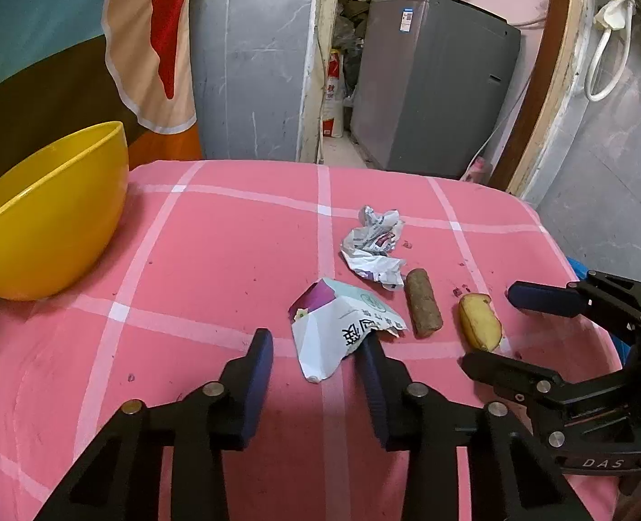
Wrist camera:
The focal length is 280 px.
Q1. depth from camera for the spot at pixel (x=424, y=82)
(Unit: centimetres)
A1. 78.3 centimetres

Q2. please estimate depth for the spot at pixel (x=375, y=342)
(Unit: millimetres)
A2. 109 millimetres

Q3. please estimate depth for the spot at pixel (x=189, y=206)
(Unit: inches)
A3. 6.5 inches

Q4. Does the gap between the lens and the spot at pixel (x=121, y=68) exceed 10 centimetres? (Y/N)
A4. Y

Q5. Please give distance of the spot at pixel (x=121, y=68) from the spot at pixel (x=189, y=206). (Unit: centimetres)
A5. 20.5 centimetres

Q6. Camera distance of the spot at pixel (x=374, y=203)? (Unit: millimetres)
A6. 204 millimetres

